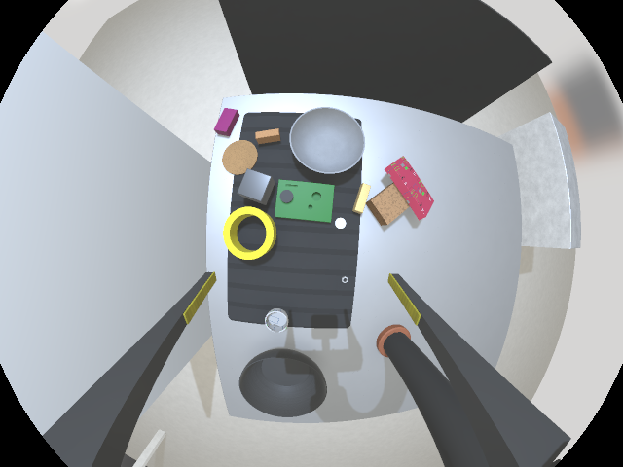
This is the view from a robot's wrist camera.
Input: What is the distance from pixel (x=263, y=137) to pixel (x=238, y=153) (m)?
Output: 0.07m
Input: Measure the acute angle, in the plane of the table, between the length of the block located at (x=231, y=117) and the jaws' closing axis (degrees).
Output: 73 degrees
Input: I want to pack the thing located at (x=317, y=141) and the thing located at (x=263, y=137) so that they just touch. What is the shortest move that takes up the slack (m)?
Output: 0.03m
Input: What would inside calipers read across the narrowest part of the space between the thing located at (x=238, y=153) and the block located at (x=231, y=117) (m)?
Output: 0.02m
